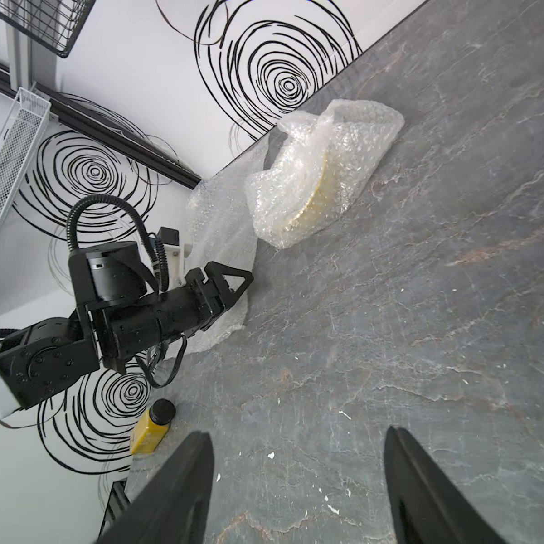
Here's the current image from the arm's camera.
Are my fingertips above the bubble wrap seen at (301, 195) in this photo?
No
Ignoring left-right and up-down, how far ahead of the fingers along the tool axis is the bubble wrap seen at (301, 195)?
0.278 m
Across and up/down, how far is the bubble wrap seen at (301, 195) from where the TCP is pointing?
Right 0.002 m, then up 0.006 m
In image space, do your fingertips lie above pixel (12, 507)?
Yes
